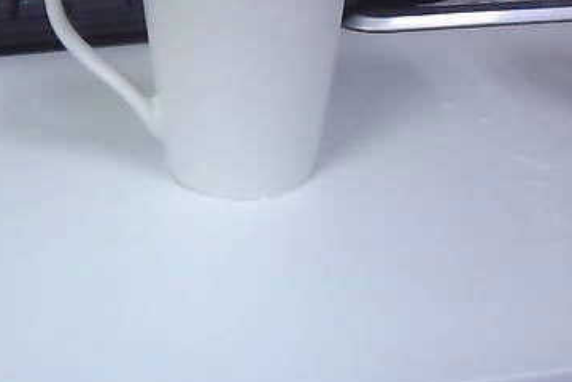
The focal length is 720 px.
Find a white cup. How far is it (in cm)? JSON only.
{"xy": [229, 34], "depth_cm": 26.5}
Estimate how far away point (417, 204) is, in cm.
30.4
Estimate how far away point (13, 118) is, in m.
0.385
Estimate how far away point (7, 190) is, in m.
0.325
